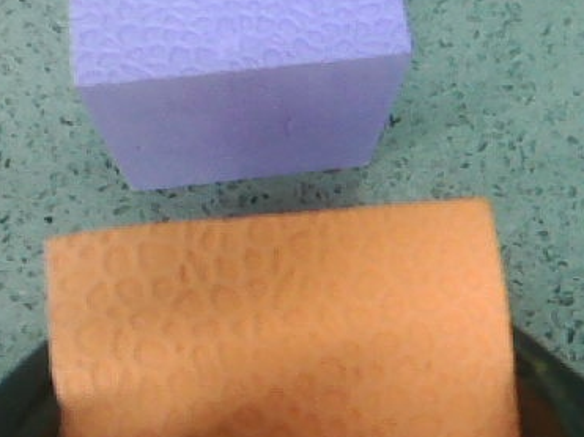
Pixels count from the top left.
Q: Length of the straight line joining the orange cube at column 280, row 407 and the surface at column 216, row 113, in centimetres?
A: 7.2 centimetres
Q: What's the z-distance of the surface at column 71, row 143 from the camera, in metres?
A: 0.193 metres
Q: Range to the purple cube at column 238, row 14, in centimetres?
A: 13.7 centimetres
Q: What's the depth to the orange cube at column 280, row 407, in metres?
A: 0.095 metres
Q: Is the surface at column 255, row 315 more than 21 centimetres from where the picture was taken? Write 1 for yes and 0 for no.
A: 0
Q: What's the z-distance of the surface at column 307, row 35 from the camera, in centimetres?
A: 13.6 centimetres
